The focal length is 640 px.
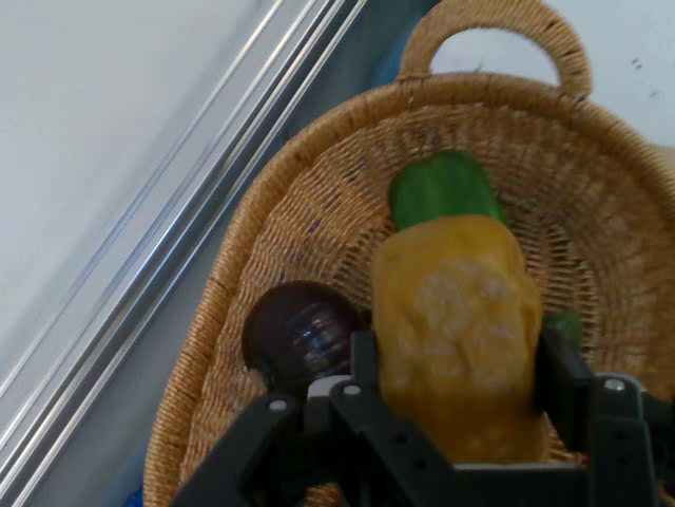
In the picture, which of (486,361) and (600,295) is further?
(600,295)

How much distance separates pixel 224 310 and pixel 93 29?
12.11 inches

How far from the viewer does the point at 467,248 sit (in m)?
0.17

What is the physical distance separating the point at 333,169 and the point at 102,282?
231mm

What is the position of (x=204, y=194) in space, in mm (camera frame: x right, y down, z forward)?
(-115, -50, 546)

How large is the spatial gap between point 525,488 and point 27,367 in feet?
1.66

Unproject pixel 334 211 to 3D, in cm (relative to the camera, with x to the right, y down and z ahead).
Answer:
(-0.2, -2.9, 44.1)

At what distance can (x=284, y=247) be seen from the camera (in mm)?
426

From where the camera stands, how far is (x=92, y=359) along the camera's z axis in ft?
1.70

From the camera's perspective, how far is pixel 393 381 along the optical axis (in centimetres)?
16.6

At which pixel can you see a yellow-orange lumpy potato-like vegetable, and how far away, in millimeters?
(460, 339), 163 millimeters

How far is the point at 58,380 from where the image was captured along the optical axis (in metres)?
0.51

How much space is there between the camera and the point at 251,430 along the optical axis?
0.400 feet

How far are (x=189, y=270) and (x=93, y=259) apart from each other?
0.260 ft

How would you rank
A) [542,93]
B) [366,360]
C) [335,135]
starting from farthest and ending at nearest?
[335,135] → [542,93] → [366,360]

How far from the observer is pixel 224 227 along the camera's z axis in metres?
0.57

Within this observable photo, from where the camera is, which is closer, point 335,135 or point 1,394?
point 335,135

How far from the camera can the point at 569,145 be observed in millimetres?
372
